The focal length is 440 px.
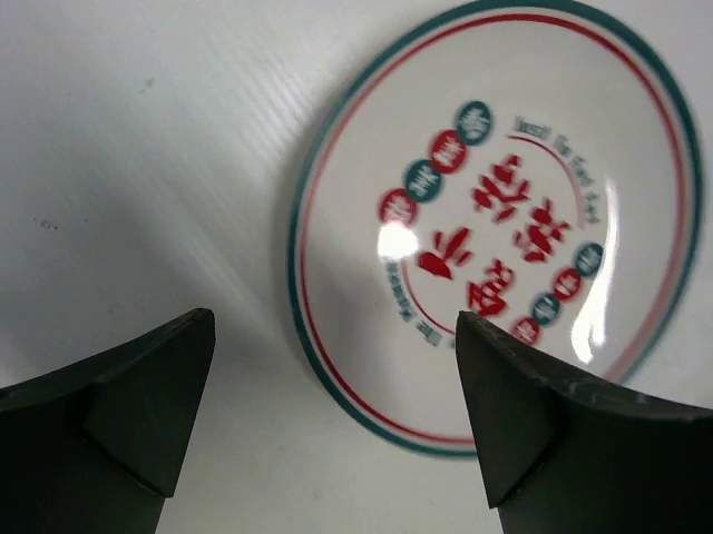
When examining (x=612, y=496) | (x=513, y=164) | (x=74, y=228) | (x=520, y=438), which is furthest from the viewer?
(x=513, y=164)

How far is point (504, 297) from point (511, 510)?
0.128 metres

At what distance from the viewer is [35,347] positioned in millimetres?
170

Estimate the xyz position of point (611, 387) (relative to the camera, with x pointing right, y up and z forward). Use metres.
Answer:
(0.050, -0.022, 0.082)

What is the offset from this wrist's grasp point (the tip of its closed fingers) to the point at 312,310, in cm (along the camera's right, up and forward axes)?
(-0.9, 0.0, 3.0)

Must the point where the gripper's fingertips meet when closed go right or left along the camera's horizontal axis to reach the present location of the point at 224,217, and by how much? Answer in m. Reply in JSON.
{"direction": "left", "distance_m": 0.044}

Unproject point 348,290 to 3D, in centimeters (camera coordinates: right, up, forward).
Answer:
(0.0, -0.9, 19.0)

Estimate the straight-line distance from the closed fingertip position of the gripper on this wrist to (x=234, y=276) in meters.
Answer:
0.055

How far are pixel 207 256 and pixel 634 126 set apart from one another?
0.198 metres

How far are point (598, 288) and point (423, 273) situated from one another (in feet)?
0.320

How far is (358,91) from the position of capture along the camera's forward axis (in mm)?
162

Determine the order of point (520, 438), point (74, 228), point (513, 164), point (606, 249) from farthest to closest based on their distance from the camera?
point (606, 249) > point (513, 164) > point (74, 228) > point (520, 438)

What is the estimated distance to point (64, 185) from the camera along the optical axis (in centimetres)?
15.9

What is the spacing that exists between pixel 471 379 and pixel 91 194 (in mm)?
149

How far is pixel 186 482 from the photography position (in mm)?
199

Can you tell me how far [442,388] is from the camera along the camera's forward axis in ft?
0.699

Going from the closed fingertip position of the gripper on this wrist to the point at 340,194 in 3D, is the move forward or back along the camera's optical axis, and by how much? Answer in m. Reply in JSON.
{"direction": "forward", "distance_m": 0.027}

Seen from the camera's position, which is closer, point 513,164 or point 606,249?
point 513,164

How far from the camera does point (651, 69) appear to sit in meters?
0.185

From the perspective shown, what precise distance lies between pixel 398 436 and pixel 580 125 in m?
0.163

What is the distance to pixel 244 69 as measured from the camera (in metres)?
0.164

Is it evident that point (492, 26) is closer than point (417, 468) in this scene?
Yes

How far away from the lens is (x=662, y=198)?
0.209 m

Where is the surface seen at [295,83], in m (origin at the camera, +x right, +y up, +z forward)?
(-0.020, 0.073, 0.170)

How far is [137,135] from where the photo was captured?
160 mm

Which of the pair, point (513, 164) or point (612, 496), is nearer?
point (612, 496)

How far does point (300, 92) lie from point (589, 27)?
122mm
